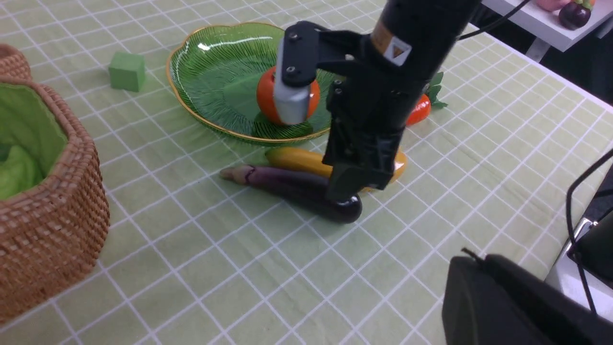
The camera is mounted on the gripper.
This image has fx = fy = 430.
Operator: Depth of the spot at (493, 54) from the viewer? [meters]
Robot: Roughly 0.899 m
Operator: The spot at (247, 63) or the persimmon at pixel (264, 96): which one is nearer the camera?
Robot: The persimmon at pixel (264, 96)
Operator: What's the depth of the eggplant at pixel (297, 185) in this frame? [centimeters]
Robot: Roughly 48.5 cm
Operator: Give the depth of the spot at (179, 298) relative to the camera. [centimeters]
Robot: Roughly 41.5 cm
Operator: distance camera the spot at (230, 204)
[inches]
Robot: Roughly 19.8 in
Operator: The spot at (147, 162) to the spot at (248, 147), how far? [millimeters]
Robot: Roughly 126 mm
